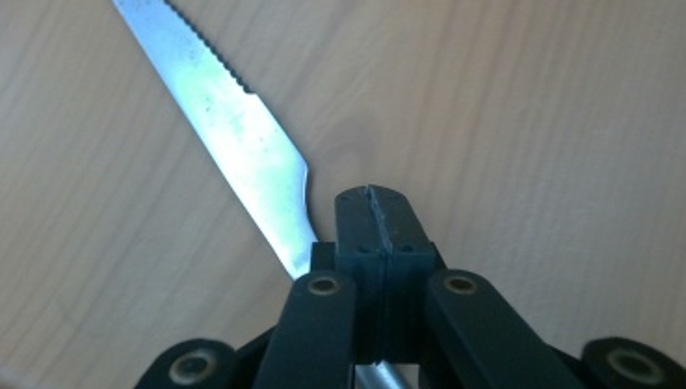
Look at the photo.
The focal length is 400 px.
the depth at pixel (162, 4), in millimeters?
Pixel (162, 4) sits about 119mm away.
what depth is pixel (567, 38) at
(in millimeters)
Roughly 118mm.
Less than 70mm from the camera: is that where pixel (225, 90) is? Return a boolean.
False
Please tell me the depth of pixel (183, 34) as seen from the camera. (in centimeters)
The depth is 11.8cm.
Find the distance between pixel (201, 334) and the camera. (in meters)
Around 0.112m.
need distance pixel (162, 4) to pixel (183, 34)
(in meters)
They're about 0.011m apart.
